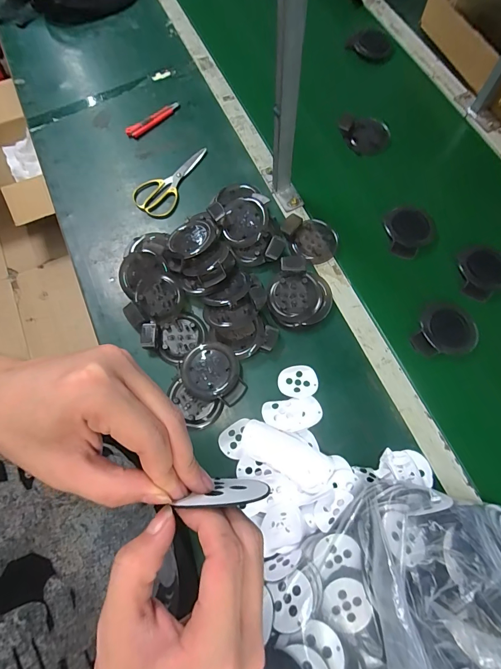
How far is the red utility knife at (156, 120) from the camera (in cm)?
74.0
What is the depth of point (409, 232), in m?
0.616
